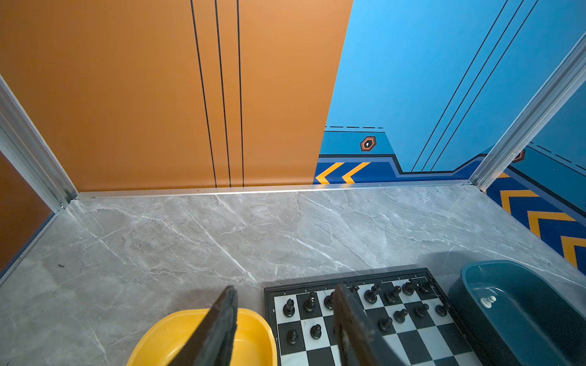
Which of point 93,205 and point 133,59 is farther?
point 93,205

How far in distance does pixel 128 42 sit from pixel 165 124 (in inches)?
5.62

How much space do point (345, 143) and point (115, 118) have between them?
0.523m

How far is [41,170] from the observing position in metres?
0.422

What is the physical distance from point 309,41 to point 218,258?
0.425 m

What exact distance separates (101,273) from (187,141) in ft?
0.906

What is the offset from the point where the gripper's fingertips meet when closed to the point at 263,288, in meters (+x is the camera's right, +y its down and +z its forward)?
(-0.037, 0.128, 0.264)

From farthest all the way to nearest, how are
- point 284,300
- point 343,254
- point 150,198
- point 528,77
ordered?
1. point 528,77
2. point 150,198
3. point 343,254
4. point 284,300

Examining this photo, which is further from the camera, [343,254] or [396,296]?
[343,254]

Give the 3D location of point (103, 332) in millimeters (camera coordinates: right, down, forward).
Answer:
(-259, 205, 292)

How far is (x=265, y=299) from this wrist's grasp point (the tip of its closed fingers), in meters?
0.267

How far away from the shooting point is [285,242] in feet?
1.425

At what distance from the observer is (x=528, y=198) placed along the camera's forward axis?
1.957ft

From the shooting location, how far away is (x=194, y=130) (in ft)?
1.511

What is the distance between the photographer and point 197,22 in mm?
348

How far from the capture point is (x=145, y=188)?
1.736 ft

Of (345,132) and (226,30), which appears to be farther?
(345,132)

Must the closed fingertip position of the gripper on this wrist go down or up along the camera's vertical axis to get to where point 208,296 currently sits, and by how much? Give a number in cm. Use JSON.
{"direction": "down", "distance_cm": 13.1}

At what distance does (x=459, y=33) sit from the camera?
16.87 inches

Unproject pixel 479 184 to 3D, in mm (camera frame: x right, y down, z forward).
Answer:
(665, 16, 702)

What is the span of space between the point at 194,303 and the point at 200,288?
2.1cm

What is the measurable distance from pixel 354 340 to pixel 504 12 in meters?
0.660

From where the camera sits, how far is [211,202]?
1.613ft

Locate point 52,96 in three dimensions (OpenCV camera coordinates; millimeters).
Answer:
(-428, -143, 376)

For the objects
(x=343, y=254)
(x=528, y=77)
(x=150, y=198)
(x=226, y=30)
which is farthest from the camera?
(x=528, y=77)

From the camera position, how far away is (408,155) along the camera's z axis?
24.10 inches

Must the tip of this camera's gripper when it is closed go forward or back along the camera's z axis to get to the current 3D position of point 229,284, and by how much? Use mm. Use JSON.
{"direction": "forward", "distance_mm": 265}
